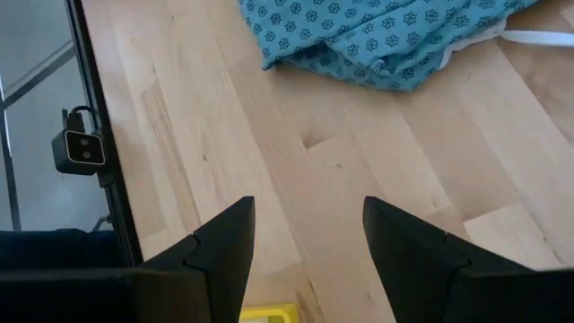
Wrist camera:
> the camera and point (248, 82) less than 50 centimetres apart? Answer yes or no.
yes
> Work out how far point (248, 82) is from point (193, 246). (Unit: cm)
28.4 centimetres
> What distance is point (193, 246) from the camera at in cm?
6.7 centimetres
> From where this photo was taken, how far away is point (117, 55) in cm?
41.3 centimetres
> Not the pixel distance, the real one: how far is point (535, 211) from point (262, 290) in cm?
24.3 centimetres
